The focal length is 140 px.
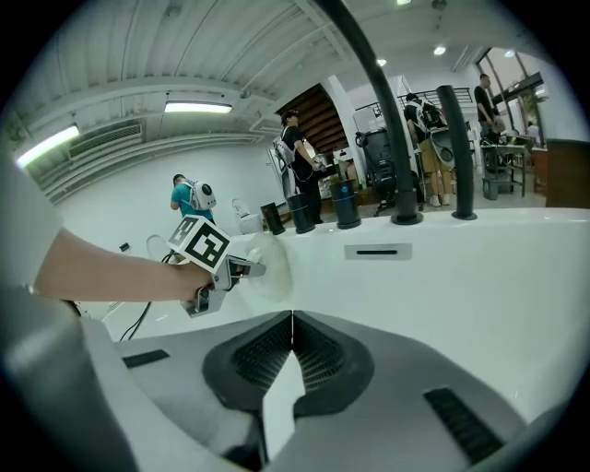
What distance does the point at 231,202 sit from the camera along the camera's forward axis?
3.234 metres

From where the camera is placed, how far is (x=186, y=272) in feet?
0.636

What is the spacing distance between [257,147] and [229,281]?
15.842ft

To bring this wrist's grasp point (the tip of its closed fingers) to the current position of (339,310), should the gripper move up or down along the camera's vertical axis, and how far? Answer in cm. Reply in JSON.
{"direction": "down", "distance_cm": 10.5}

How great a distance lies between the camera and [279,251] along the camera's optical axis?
33.9 cm

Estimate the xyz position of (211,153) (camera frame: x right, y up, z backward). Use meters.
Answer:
(-2.011, 2.170, -2.775)

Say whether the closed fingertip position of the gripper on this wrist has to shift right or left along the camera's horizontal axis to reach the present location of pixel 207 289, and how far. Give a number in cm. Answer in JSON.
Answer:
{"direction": "left", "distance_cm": 14.4}

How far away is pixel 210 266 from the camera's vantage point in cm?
19.7

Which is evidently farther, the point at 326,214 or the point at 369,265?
the point at 326,214

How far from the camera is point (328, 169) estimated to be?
6.740 ft

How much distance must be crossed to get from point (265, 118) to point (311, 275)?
13.049ft

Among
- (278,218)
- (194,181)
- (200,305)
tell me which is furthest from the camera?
(194,181)

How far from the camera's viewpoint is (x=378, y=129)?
189.8 centimetres

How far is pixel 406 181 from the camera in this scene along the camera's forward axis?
16.6cm

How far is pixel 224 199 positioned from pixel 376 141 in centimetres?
346.4

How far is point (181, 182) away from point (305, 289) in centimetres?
236.1

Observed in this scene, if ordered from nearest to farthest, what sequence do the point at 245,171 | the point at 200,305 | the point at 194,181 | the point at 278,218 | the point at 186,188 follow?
1. the point at 200,305
2. the point at 278,218
3. the point at 186,188
4. the point at 194,181
5. the point at 245,171

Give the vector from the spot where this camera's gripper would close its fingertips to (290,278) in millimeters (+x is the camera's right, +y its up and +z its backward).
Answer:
(-2, -42, -254)

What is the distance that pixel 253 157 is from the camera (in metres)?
3.735

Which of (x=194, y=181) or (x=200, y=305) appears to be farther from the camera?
(x=194, y=181)

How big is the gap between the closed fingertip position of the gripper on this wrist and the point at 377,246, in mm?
184

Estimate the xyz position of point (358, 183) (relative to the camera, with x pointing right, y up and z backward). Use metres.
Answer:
(1.270, 1.169, -2.524)

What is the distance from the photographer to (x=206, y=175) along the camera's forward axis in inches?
107.31

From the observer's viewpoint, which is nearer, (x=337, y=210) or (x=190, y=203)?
(x=337, y=210)

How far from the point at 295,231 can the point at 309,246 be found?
6.9 centimetres

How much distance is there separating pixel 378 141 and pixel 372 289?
297.4 centimetres

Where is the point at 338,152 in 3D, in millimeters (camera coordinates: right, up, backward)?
(1083, 2197, -2984)
